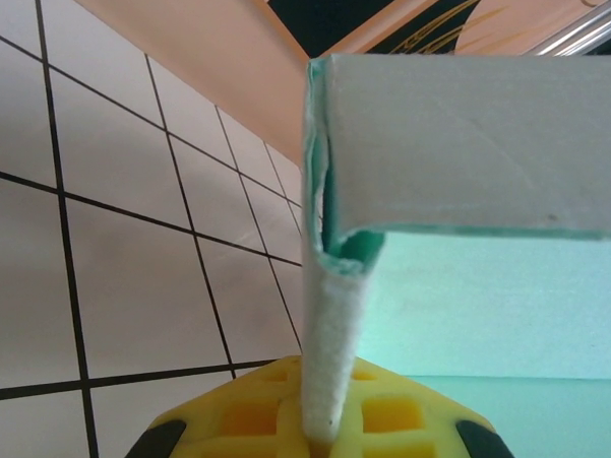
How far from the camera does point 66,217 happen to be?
0.20 metres

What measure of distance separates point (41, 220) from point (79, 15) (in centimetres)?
20.8

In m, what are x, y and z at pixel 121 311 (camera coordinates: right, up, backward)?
(-0.094, -0.042, -0.205)

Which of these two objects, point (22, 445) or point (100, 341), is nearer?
point (22, 445)

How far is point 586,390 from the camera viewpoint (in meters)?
0.12

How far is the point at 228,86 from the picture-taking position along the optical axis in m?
0.48

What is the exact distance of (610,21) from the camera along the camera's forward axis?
569 millimetres

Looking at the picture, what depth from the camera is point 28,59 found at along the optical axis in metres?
0.24

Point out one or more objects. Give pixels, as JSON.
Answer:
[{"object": "paper box", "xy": [473, 118]}]

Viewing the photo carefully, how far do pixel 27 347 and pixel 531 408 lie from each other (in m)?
0.18

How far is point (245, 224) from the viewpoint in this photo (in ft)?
1.22

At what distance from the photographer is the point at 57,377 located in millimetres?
161

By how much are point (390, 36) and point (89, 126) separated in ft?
1.31

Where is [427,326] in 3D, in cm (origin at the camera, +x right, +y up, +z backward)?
(3.3, -2.6, -10.8)

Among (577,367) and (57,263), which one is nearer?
(577,367)

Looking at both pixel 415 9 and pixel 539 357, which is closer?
pixel 539 357

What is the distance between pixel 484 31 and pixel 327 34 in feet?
0.83

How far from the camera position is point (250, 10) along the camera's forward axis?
1.358ft
